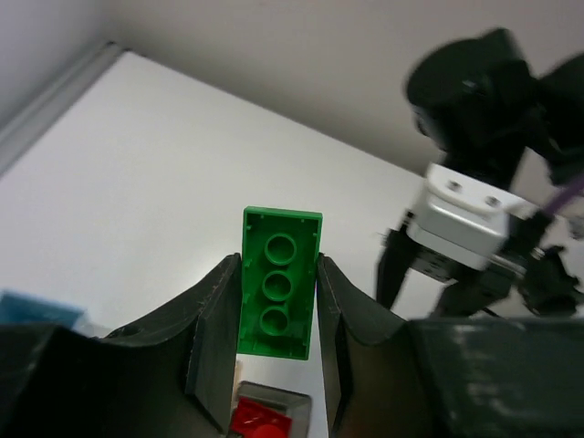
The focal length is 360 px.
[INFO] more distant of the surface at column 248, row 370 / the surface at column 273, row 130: The surface at column 273, row 130.
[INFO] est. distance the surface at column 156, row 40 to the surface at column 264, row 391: 25.5 in.
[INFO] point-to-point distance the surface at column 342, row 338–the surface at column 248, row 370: 15.5 in.
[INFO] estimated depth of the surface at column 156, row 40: 26.6 in.
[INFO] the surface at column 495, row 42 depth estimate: 8.6 in.
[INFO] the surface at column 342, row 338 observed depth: 2.9 in.
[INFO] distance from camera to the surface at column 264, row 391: 14.7 in.
